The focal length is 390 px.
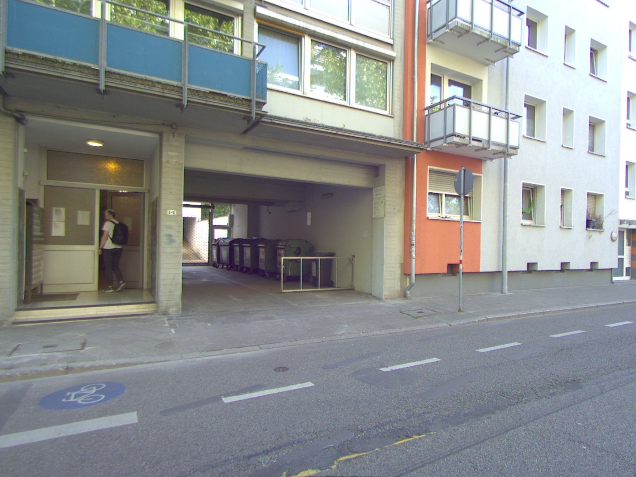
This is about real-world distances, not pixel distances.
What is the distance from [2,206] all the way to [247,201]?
33.0 feet

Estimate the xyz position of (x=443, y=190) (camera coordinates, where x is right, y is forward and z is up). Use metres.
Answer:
(3.62, 11.12, 1.33)

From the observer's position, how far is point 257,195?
13.9 meters

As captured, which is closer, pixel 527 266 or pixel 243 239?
pixel 527 266

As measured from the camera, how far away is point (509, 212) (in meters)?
12.0

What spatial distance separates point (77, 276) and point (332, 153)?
6.42m

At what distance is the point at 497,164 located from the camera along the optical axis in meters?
11.7

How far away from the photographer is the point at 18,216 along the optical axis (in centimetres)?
708

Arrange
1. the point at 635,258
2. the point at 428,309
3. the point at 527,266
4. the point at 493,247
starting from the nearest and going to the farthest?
the point at 428,309, the point at 493,247, the point at 527,266, the point at 635,258

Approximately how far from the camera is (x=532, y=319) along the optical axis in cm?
784

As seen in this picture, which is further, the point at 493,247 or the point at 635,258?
the point at 635,258

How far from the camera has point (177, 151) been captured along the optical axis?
305 inches

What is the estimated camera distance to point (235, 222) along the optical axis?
825 inches

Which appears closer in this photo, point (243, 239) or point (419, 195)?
point (419, 195)

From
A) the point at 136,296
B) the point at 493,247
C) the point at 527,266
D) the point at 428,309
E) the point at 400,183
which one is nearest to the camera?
the point at 136,296

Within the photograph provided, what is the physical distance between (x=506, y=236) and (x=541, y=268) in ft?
7.85

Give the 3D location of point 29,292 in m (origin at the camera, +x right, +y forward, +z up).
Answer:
(-5.87, 8.34, -1.06)

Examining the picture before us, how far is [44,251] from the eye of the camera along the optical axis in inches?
350

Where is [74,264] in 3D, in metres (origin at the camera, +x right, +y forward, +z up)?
(-5.47, 9.15, -0.58)

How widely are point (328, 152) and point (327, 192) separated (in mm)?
3525

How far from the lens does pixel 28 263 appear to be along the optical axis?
28.4 ft

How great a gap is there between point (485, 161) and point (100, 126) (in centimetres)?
987

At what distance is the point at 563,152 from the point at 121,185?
1394cm
